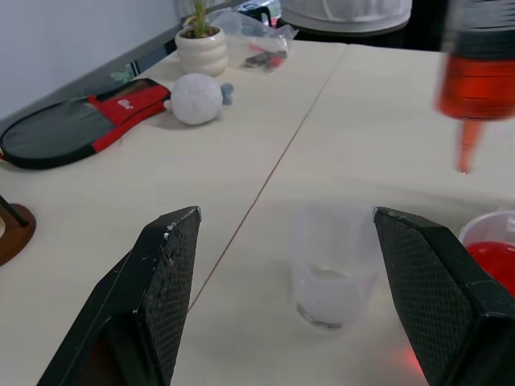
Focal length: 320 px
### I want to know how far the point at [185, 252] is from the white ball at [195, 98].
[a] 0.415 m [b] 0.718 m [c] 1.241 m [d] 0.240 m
a

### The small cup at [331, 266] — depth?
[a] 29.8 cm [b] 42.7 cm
a

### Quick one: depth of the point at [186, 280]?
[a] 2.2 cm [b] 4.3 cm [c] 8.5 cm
c

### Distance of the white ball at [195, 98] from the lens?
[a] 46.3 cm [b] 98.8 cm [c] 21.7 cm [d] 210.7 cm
a

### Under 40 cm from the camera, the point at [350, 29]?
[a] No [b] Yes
a

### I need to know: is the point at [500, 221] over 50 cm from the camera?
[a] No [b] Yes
a

